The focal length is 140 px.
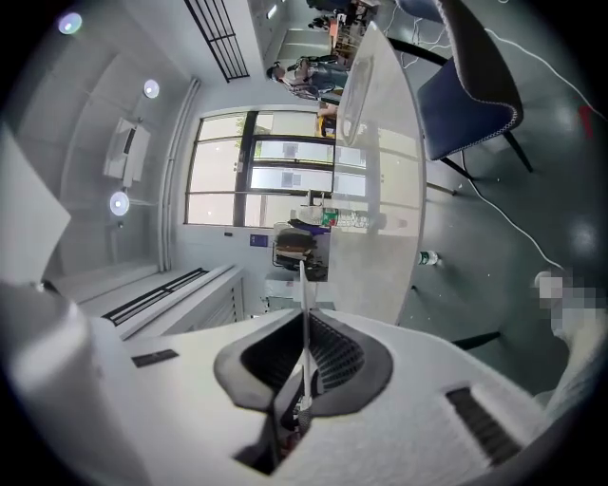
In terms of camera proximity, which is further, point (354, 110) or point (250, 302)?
point (250, 302)

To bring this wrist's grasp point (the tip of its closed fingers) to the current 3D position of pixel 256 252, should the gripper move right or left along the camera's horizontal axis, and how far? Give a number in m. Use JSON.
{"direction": "left", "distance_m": 1.248}

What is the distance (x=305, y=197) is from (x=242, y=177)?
181.8 cm

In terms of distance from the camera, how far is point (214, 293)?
2.20 m

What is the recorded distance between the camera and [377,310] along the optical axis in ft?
1.02

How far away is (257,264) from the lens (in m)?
3.53

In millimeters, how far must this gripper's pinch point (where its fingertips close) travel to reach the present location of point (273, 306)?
3581

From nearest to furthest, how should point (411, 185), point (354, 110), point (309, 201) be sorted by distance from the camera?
1. point (411, 185)
2. point (354, 110)
3. point (309, 201)

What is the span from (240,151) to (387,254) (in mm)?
4493

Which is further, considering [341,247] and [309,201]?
[309,201]

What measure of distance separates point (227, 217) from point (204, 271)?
1638 millimetres

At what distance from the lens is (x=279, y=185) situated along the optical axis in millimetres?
3703

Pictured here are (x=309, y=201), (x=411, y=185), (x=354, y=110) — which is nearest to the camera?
(x=411, y=185)

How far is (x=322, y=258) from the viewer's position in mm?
3434

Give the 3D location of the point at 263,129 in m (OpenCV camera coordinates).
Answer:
(-1.223, -3.184, 3.468)

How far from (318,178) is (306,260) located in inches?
87.33

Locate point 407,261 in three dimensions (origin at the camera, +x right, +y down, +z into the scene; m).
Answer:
(0.186, 0.041, 0.231)

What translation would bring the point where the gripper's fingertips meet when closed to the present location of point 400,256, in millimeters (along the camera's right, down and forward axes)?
(193, -19, 145)

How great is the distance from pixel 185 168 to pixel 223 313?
426.7cm

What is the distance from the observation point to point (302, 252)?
299.9cm

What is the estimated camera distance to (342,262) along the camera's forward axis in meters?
0.63

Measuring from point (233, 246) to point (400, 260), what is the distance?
380.9cm

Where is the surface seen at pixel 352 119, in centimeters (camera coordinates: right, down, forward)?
(20.2, -51.8, 49.4)

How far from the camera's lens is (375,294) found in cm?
33.2

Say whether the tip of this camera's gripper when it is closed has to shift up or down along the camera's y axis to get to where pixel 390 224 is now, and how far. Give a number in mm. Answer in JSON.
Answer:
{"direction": "up", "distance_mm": 86}

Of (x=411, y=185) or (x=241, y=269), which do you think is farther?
(x=241, y=269)

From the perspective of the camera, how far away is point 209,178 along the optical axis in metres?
3.56
